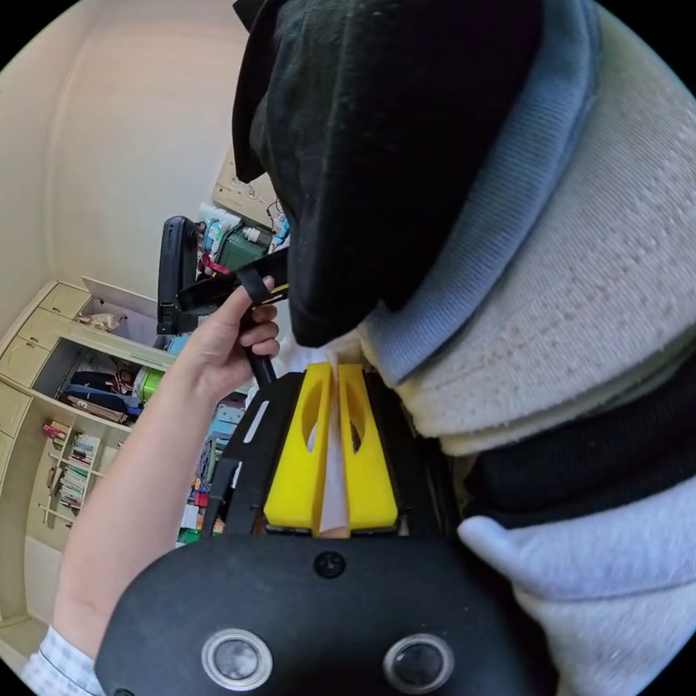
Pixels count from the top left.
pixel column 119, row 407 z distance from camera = 2.35 m
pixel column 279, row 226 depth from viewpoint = 2.13 m
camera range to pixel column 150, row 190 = 2.22 m
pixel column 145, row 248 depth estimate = 2.70 m
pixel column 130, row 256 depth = 2.71 m
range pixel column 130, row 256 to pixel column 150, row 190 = 1.03 m
